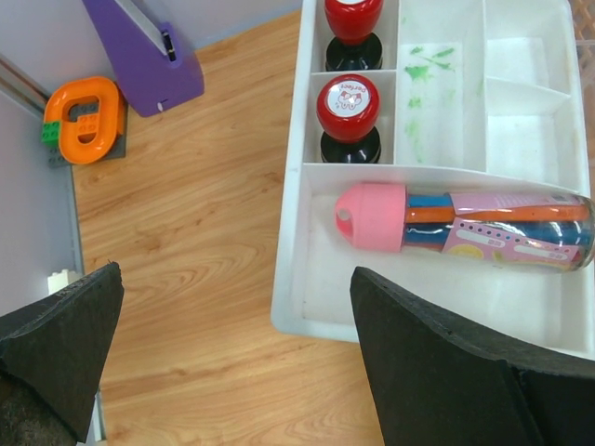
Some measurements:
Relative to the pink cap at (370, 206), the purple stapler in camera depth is farther.
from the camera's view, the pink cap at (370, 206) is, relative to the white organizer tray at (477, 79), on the left.
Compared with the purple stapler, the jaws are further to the right in the image.
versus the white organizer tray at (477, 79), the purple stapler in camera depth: farther
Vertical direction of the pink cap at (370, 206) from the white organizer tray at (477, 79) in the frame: down
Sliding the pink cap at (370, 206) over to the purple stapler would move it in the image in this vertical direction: up.
